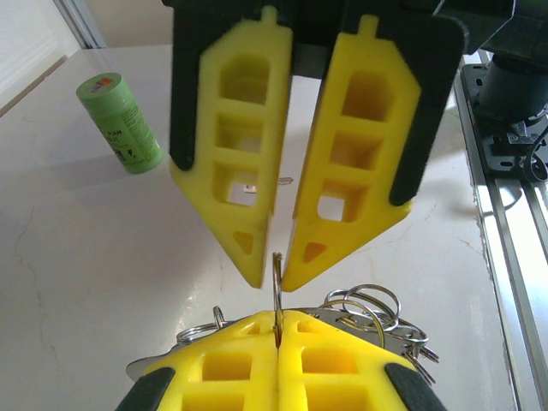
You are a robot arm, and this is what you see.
What is the longest dimension of the green cylinder?

0.114 m

Depth estimate for the green cylinder, please.

0.339 m

The green cylinder less wide than 0.025 m?

Nope

